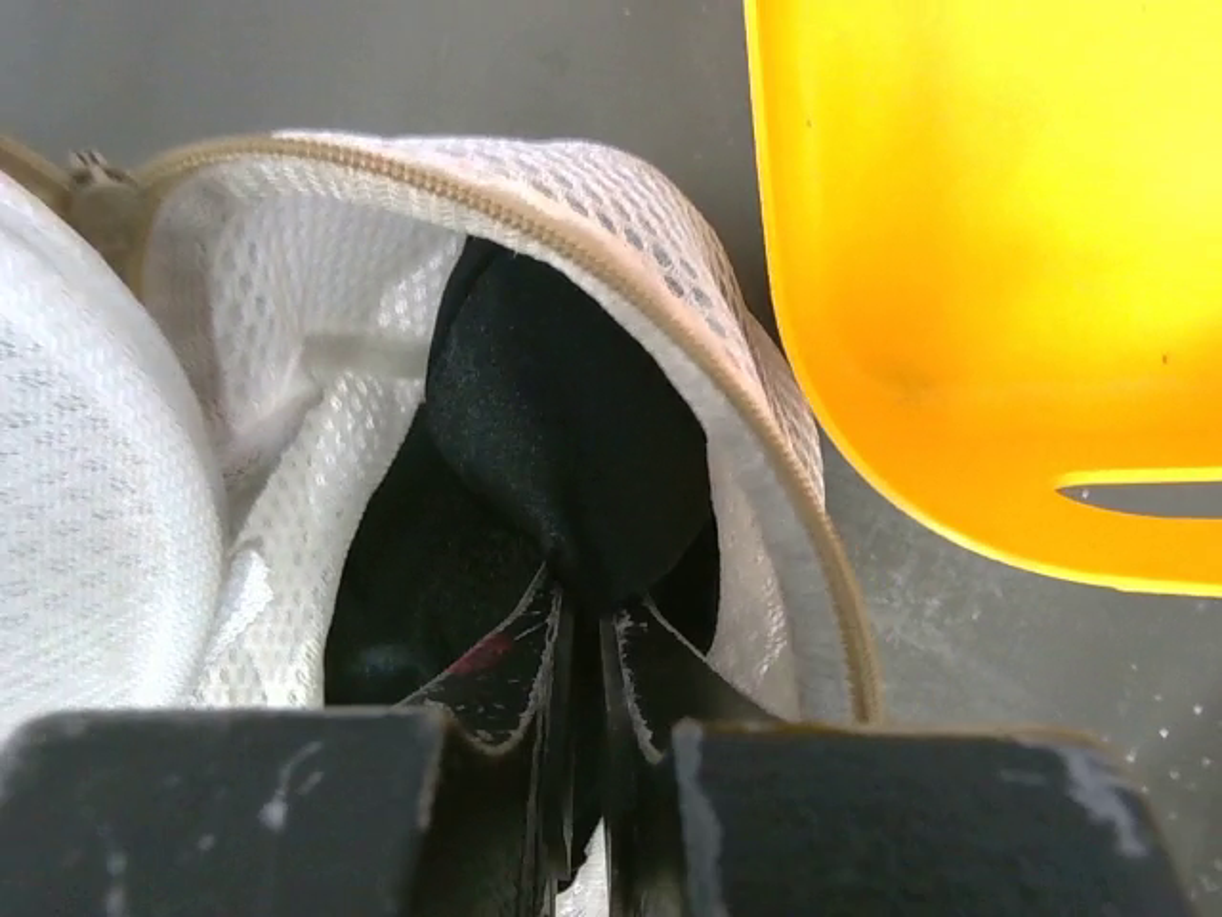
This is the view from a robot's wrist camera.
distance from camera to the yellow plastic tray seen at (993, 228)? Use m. Somewhere near 0.215 m.
